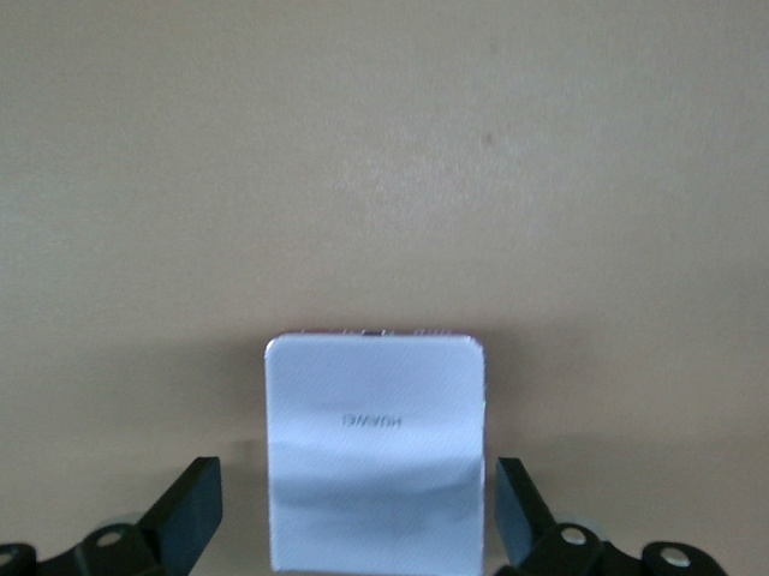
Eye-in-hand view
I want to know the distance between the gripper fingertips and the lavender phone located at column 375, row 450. Close to 14 mm.
